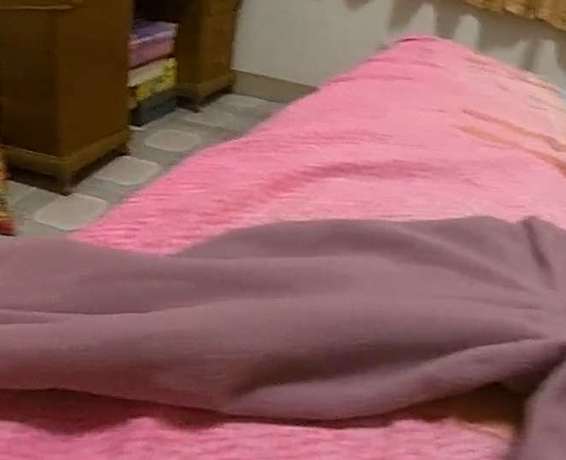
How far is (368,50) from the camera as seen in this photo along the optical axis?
2015mm

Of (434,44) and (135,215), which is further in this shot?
(434,44)

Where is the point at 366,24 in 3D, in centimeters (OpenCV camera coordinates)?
(31.9, -83.4, 196.8)

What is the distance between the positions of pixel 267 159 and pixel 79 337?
25.5 centimetres

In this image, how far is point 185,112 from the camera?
200.1 cm

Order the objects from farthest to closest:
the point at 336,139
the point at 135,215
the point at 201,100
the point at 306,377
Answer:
the point at 201,100 > the point at 336,139 > the point at 135,215 > the point at 306,377

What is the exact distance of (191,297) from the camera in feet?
0.761

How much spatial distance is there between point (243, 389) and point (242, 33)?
2158 mm

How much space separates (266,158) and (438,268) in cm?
17.3

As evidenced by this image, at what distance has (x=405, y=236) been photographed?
318mm

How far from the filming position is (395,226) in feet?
1.058

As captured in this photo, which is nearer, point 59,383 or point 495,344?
point 59,383

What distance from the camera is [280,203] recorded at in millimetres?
360

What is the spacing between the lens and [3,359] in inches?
6.93

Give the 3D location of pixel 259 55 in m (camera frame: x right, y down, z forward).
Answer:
(-0.105, -0.759, 2.176)

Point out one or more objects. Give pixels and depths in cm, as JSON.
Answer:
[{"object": "large mauve fleece garment", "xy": [236, 338], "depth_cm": 20.6}, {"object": "wooden desk", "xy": [82, 28], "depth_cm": 125.0}]

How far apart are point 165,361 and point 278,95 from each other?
2.107 meters

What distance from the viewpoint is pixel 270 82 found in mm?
2188
